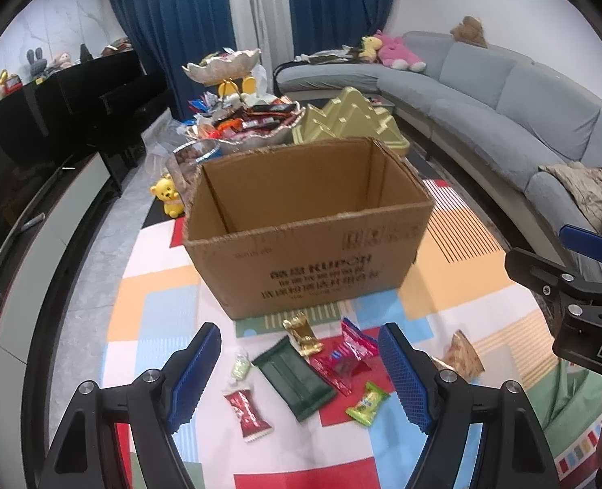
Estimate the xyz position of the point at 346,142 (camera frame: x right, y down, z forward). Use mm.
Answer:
(59, -135, 303)

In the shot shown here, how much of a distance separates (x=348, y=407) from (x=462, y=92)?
205.1 cm

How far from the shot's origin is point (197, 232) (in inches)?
9.05

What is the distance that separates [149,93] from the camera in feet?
5.287

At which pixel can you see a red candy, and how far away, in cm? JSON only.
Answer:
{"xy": [248, 411], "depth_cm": 21.3}

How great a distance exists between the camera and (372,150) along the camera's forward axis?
313 mm

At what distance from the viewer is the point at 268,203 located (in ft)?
1.161

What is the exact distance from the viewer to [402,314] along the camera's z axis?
0.959ft

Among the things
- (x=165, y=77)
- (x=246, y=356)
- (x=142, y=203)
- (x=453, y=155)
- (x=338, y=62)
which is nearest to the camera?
(x=246, y=356)

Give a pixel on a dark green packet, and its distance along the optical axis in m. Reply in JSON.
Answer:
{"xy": [294, 378], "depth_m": 0.243}

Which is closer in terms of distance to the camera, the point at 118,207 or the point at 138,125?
the point at 118,207

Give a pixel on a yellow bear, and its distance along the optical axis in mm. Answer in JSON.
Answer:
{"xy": [169, 196], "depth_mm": 441}

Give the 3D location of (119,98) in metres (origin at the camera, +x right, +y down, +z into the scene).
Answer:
(-1.239, -1.037, 1.157)

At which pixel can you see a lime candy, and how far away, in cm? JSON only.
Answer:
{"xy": [367, 402], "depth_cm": 21.2}

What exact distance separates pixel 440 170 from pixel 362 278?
129.2cm

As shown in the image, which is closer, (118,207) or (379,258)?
(379,258)

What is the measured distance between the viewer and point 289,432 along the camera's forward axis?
0.684 ft

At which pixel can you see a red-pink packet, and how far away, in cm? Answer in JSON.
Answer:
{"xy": [351, 350], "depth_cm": 23.0}

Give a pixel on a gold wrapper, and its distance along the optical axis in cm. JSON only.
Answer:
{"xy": [302, 334], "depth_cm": 28.0}

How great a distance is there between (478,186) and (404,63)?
134.1 cm

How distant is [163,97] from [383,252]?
2.420 meters

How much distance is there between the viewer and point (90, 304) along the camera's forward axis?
826mm

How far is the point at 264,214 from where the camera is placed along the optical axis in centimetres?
36.8
